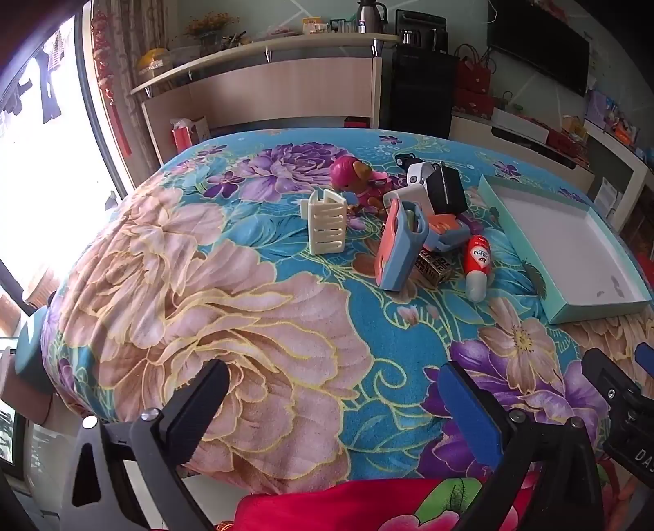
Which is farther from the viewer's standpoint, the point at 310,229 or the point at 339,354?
the point at 310,229

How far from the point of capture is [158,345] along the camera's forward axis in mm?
170

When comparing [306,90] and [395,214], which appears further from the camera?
[306,90]

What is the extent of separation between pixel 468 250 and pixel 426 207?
6.5 cm

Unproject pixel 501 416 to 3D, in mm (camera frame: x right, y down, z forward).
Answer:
(56, 43, 61)

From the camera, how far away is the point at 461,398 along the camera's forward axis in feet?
0.268

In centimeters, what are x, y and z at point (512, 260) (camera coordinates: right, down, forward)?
(19.4, -3.0, 21.8)

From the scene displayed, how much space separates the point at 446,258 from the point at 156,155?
1605 mm

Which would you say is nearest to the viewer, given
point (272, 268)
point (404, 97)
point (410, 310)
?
point (410, 310)

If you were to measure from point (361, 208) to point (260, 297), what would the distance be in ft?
0.483

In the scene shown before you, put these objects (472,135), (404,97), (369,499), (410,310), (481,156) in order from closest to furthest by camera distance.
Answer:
(369,499) → (410,310) → (481,156) → (404,97) → (472,135)

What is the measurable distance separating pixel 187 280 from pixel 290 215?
0.126m

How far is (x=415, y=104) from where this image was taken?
3.256ft

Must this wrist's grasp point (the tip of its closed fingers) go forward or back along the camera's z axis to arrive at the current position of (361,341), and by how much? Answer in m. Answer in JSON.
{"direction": "forward", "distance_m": 0.041}

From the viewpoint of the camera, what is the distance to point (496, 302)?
186mm

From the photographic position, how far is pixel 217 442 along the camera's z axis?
0.128m

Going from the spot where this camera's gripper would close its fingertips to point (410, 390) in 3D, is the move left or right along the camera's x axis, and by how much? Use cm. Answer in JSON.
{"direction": "right", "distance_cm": 5.1}

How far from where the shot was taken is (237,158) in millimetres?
381

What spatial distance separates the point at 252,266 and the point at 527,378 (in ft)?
0.823

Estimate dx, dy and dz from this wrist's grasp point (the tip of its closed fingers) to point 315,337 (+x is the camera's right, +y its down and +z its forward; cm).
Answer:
(-1.1, 0.0, 4.3)

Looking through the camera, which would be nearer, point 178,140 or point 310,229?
point 310,229

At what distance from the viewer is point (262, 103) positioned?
1.204 meters

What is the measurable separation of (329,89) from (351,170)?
1.368 meters

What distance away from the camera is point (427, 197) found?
0.241 meters

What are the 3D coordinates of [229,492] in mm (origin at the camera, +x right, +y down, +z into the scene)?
(-66, 132, 112)

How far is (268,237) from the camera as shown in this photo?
23.8 cm

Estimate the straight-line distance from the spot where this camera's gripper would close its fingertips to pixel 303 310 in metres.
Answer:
0.063
